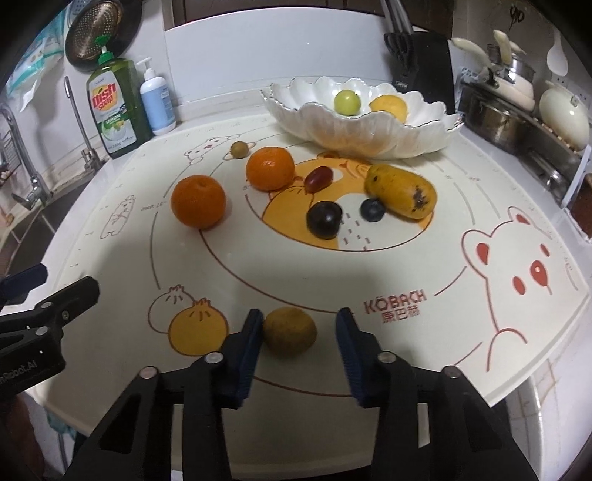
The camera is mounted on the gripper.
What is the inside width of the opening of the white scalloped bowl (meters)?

About 0.275 metres.

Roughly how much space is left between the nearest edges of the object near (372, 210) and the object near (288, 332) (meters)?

About 0.101 metres.

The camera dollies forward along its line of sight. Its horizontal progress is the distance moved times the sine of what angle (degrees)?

About 42 degrees.

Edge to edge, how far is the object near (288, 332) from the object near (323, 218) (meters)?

About 0.065 metres.

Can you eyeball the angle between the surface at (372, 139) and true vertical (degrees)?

About 26 degrees.

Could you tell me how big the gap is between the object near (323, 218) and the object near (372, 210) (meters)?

About 0.026 metres.

